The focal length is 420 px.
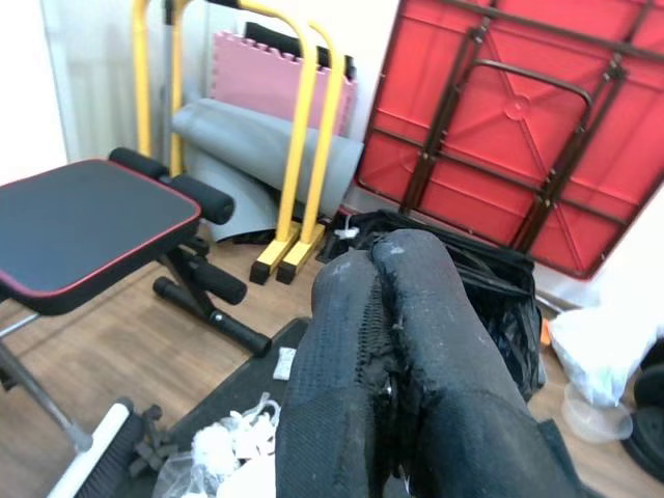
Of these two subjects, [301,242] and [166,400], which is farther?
[301,242]

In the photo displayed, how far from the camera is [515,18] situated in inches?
44.10

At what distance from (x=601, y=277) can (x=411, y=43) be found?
930 mm

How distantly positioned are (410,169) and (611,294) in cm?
72.7

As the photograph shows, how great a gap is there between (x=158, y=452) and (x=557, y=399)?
40.23 inches

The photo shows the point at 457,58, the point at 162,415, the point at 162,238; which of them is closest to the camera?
the point at 162,238

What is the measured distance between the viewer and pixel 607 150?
1.16 m

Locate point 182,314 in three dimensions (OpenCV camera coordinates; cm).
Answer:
(-41.0, 19.4, 114.3)

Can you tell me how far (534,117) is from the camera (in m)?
1.19

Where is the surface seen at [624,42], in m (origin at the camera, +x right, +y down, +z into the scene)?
(0.723, -0.501, 1.049)

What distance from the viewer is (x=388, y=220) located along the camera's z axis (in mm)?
1175

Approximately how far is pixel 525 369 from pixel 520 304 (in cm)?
18.2

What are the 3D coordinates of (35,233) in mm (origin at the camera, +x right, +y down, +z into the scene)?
(-428, -14, 604)

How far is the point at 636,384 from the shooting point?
46.31 inches

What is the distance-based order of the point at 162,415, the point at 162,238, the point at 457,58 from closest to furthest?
the point at 162,238, the point at 162,415, the point at 457,58

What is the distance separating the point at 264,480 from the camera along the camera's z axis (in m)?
0.77

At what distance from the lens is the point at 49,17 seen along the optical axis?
0.99 m

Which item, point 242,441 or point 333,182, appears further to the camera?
point 333,182

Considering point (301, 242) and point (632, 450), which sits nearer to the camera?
point (632, 450)

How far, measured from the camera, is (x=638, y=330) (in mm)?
1153

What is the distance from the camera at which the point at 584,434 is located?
1.08 metres

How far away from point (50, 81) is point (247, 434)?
3.204ft

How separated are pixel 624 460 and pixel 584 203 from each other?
0.68 metres
